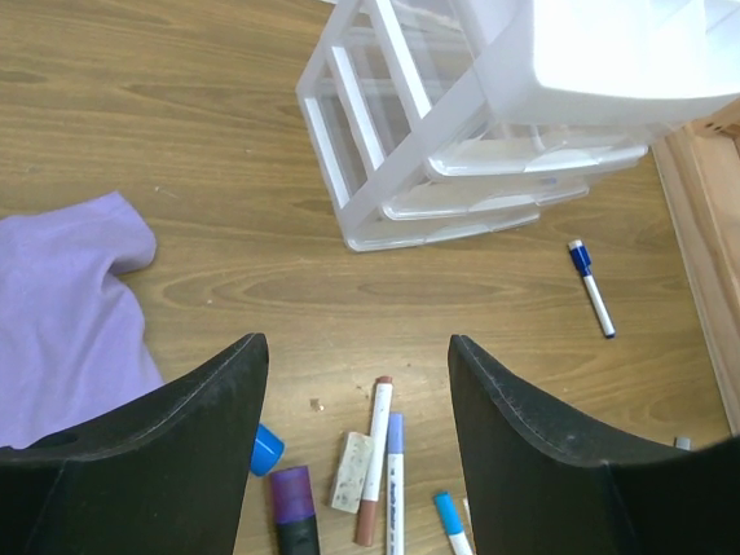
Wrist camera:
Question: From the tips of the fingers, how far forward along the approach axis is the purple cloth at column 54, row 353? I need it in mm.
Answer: Around 67 mm

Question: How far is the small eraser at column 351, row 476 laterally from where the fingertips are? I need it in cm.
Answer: Left 1.3 cm

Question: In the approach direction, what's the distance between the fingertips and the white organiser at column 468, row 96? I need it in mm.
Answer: Around 171 mm

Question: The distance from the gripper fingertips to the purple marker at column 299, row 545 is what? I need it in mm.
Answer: Around 240 mm

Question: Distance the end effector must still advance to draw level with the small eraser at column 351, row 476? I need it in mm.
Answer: Around 45 mm

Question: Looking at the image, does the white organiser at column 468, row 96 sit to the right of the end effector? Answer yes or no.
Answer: Yes

